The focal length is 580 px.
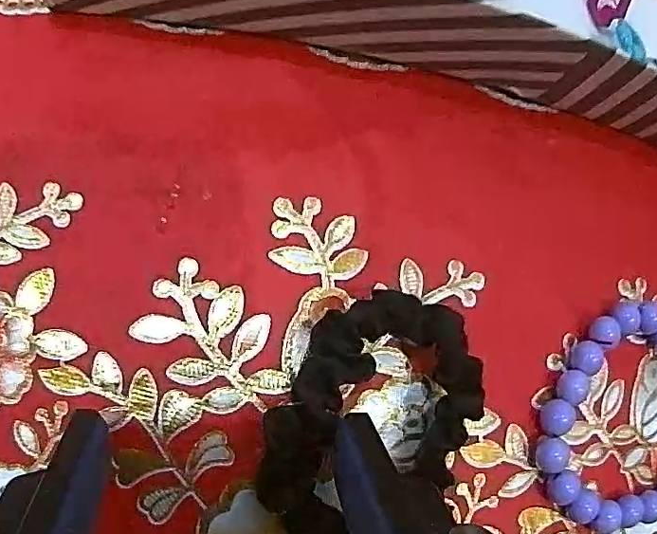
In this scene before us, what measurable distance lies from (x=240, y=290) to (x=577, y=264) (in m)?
0.095

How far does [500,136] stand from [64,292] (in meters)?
0.124

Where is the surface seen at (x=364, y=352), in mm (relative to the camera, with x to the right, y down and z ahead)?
(9, 20, 138)

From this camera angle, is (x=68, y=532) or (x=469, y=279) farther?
(x=469, y=279)

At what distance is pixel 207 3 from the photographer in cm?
13.6

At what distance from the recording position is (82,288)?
5.05 inches

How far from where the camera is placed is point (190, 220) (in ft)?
0.451

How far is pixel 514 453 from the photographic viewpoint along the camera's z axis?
0.461 ft

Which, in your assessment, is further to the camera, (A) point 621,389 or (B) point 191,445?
(A) point 621,389

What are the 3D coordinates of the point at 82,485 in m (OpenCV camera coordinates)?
(-0.042, 0.039, 0.091)

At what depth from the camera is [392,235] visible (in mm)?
147

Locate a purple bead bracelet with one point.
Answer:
(553, 424)

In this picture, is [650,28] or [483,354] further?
[650,28]

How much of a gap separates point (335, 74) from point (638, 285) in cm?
10.9

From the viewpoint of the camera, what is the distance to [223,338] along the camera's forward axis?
0.133m

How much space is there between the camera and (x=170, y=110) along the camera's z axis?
14.3 centimetres

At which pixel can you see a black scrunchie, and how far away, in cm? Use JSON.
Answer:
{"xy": [377, 372], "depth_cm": 13.8}

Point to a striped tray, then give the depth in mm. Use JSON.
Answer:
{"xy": [320, 2], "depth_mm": 133}

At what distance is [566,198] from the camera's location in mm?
161
